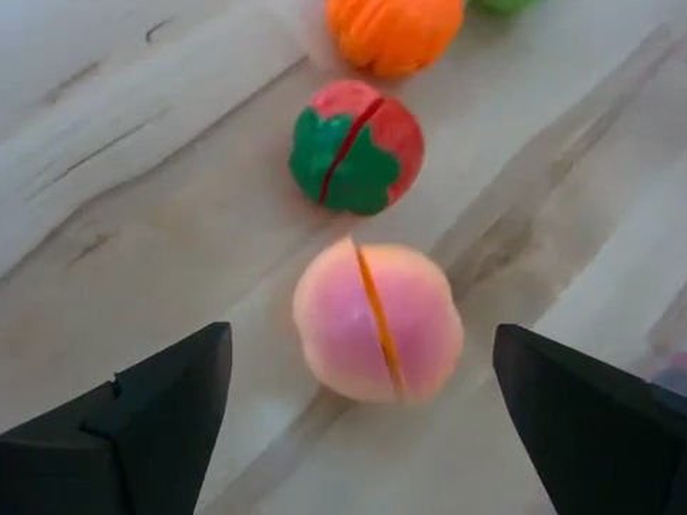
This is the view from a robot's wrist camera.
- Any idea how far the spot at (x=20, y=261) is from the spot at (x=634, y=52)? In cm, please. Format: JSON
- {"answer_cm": 28.9}
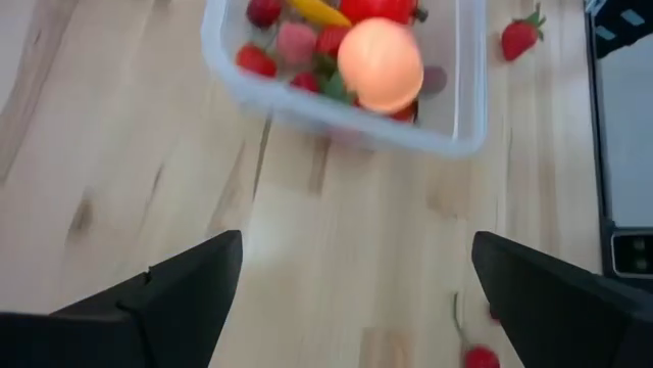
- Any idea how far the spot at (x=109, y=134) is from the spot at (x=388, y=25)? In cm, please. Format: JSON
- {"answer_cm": 17.2}
